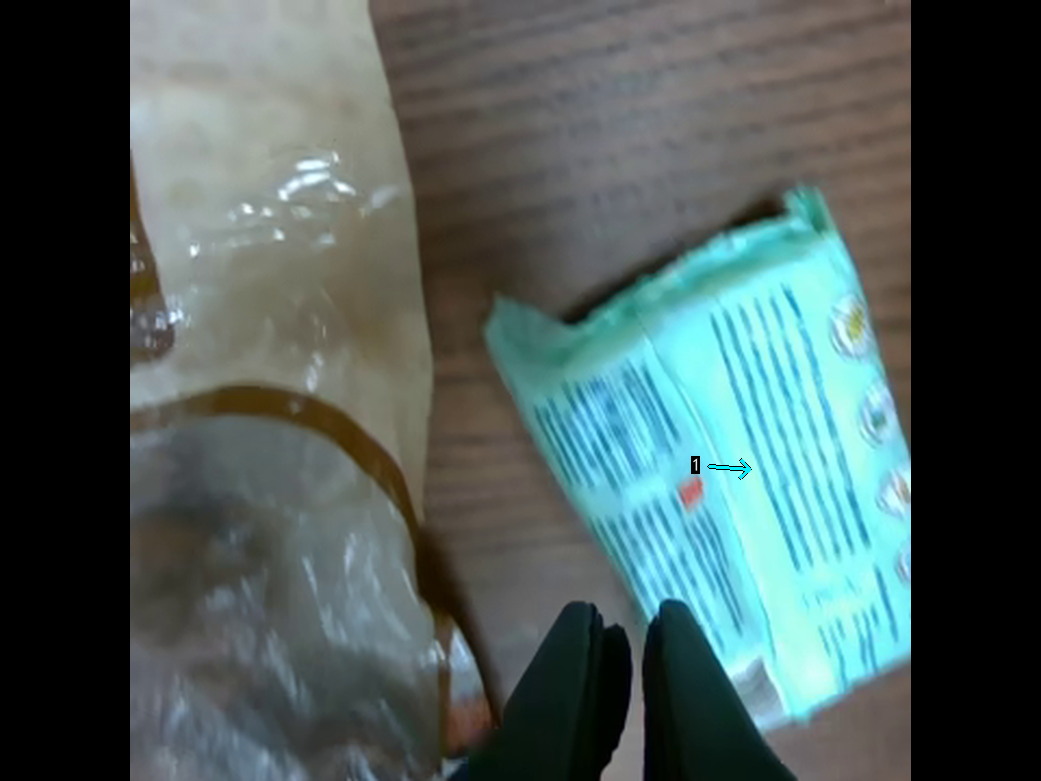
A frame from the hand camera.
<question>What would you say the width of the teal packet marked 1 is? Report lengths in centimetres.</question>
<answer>About 6.8 centimetres</answer>
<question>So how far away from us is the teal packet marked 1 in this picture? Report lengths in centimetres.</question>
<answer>About 14.4 centimetres</answer>
